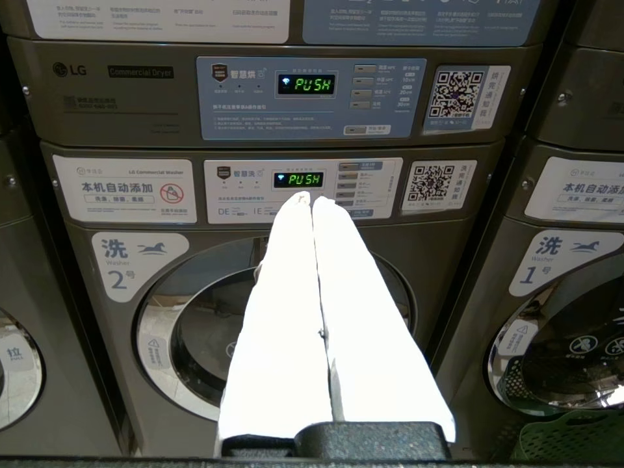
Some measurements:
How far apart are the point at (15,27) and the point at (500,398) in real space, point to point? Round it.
111 centimeters.
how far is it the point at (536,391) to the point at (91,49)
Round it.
107 centimeters.
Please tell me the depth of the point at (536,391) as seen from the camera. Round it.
99 centimeters.
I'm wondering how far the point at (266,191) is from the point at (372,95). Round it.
19 centimeters.
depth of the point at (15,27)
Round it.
45 centimeters.
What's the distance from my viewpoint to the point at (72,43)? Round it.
46 centimeters.
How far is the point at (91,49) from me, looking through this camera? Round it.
47 centimeters.
